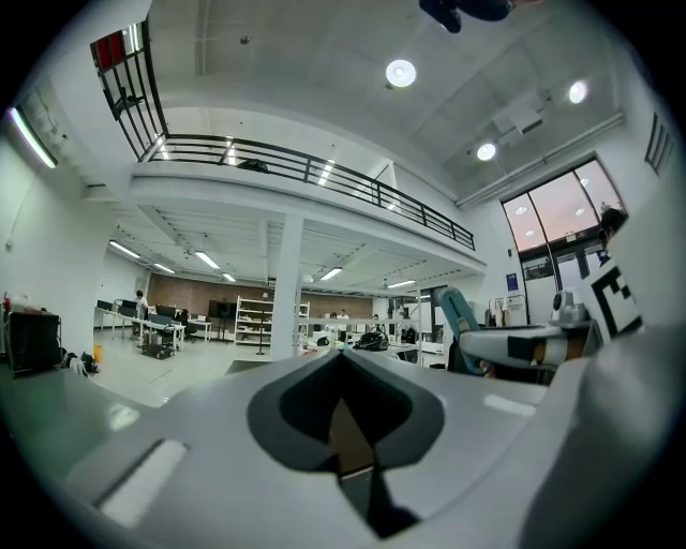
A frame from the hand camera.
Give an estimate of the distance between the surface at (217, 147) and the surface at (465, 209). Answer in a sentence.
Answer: The surface at (217, 147) and the surface at (465, 209) sit about 6.84 meters from each other.
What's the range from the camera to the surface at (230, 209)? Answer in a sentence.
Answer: The distance between the lens and the surface at (230, 209) is 1.55 meters.
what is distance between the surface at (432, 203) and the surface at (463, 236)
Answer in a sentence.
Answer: Taking depth into account, the surface at (432, 203) and the surface at (463, 236) are 1.46 meters apart.
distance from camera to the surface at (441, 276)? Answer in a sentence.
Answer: From the look of it, the surface at (441, 276) is 5.15 meters from the camera.
